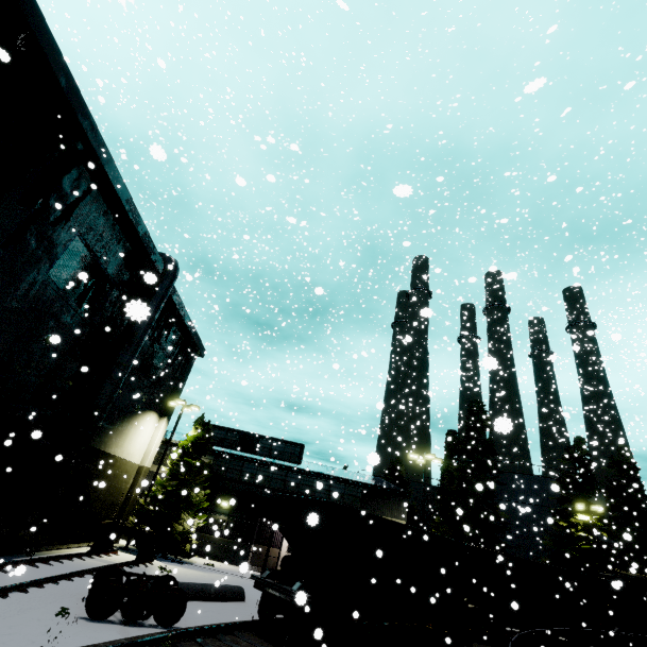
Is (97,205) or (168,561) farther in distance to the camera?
(168,561)

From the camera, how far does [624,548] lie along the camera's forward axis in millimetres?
31609

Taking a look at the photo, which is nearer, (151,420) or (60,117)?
(60,117)

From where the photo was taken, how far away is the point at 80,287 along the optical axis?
53.4 ft

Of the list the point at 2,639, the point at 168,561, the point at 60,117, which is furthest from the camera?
the point at 168,561

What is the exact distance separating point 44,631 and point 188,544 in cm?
1782

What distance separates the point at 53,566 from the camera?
13.8 meters

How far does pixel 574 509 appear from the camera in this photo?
31.7 metres

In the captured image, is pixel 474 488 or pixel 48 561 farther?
pixel 474 488

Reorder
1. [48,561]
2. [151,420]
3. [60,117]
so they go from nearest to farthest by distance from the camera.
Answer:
[60,117] < [48,561] < [151,420]

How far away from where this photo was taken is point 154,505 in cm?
2355

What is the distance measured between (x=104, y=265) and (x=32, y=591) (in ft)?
44.7

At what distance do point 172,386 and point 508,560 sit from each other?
26.9 meters

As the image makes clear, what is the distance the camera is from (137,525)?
73.3 ft

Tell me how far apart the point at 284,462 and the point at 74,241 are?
24.5m

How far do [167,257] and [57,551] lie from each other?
55.4 feet

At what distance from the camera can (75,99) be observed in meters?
12.8

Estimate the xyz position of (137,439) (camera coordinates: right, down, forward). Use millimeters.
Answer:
(-13594, 8456, 24406)

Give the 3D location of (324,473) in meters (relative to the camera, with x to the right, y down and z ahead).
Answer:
(0.01, 13.13, 29.56)

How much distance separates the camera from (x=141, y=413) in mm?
24295

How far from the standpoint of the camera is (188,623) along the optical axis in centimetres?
1129

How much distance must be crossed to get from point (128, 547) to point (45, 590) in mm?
13203

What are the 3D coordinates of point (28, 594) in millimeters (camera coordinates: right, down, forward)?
(-9075, 8311, 10161)
